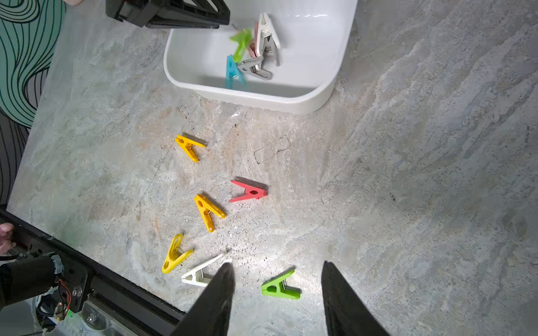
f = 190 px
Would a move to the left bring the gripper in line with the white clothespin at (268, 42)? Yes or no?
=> Yes.
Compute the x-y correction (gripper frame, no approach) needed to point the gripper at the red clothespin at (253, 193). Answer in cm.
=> The gripper should go 3 centimeters left and 6 centimeters down.
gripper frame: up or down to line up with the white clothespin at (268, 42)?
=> The gripper should go up.
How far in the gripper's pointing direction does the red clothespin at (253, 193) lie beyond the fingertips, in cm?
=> 15 centimeters along the approach axis.
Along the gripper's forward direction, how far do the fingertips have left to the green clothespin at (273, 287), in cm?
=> The green clothespin at (273, 287) is 9 centimeters ahead.
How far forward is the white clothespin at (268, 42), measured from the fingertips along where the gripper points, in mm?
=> 267 millimeters.
